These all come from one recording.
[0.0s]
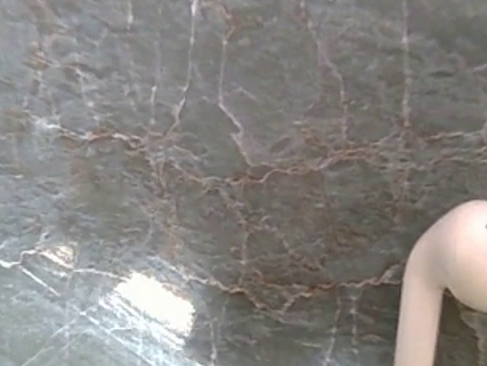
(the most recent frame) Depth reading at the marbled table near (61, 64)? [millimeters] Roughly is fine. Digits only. 117
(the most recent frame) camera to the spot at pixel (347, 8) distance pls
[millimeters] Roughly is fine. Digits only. 101
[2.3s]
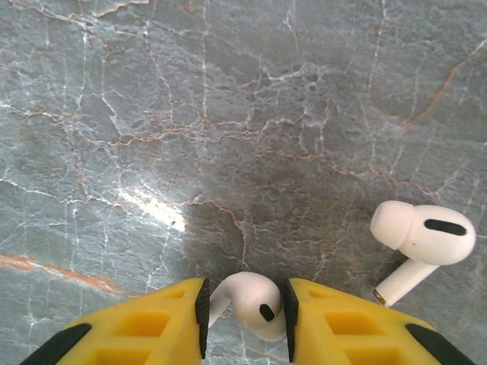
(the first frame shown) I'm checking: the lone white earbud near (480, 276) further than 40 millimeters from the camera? yes
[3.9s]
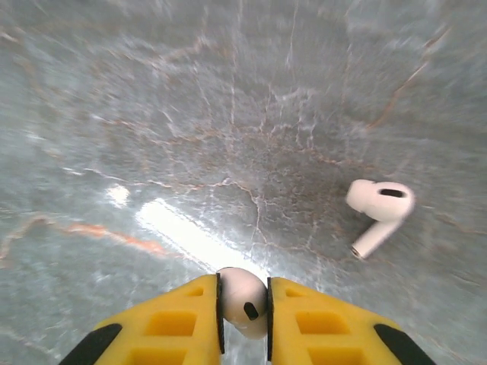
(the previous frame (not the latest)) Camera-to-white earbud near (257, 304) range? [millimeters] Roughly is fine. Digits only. 86
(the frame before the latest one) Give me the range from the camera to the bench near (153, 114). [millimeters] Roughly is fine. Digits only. 87
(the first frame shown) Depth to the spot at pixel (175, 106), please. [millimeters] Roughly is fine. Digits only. 112
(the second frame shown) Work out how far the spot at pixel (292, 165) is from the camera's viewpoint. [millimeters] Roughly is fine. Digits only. 85
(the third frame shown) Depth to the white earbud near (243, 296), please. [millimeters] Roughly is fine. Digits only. 83
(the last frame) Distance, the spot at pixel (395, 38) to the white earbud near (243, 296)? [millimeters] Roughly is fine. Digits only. 104
